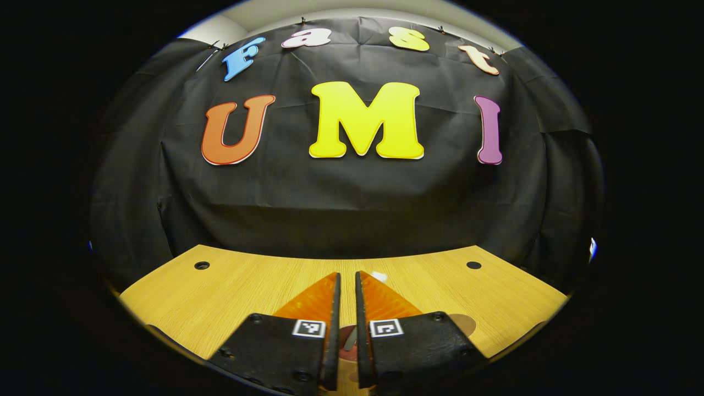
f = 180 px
**Checking: how far is the spot at (x=454, y=212) from my camera right now, in centimetres? A rough figure will do.**
51cm

**the camera and the spot at (x=477, y=295) more than 10cm apart?**
yes

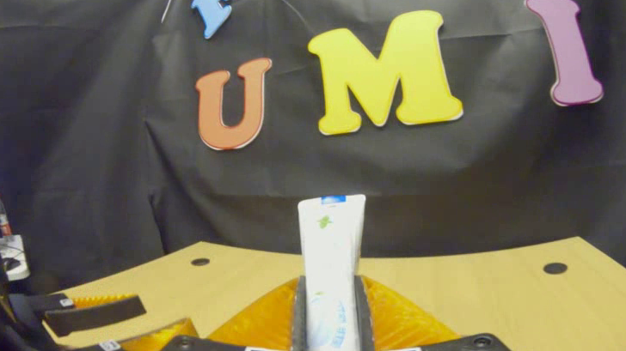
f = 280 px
**Checking: how far is the spot at (x=374, y=170) from my camera right now, in centimetres? A rough figure will do.**
65cm

**the camera and the spot at (x=248, y=172) more than 40cm apart?**
yes

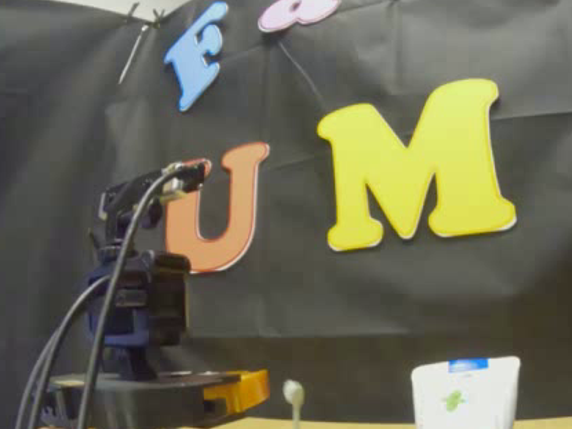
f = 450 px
**Checking: how far is the spot at (x=564, y=22) from my camera right now, in centimetres? A rough figure will do.**
66cm

**the camera and the spot at (x=527, y=155) more than 30cm apart?**
yes

